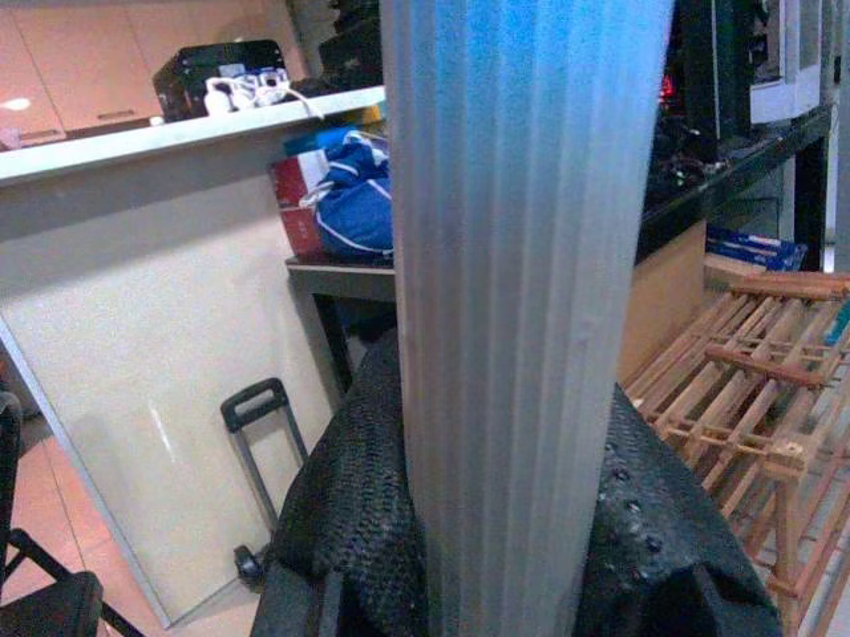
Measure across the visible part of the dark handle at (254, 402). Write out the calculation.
Real span ≈ 14.0 cm
Edge pixels: (225, 418), (283, 387)
Span in the image = √((283 - 225)² + (418 - 387)²) = 66 px
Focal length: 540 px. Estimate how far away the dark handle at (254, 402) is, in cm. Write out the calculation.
Distance = focal length · real span / span in the image = 540 · 14.0 / 66 = 114.5 cm
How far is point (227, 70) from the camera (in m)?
1.337
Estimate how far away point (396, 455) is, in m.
0.065
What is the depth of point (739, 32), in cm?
102.8
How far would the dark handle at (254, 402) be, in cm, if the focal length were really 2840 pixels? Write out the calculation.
Distance = focal length · real span / span in the image = 2840 · 14.0 / 66 = 602.4 cm
